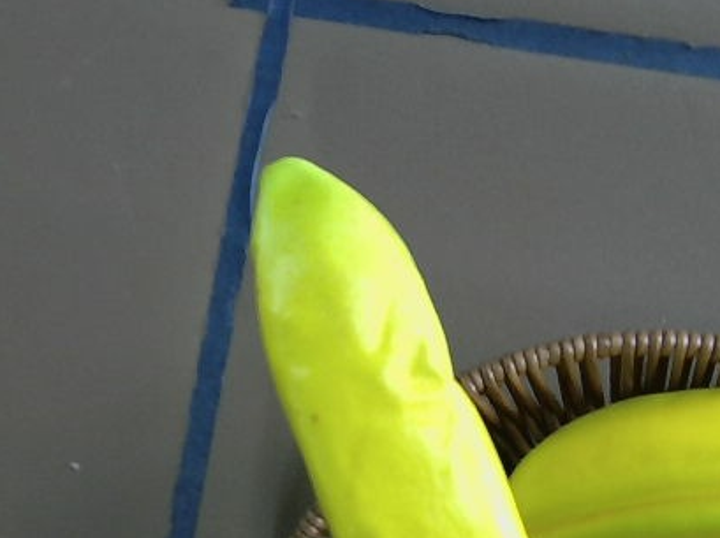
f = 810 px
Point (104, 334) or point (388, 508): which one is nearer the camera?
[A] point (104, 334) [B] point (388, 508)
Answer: B
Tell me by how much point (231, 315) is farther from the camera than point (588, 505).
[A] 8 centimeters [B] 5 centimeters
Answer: A
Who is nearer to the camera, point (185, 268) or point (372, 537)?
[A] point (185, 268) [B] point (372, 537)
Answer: B
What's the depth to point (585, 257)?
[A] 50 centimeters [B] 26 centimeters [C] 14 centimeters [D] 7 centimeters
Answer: B
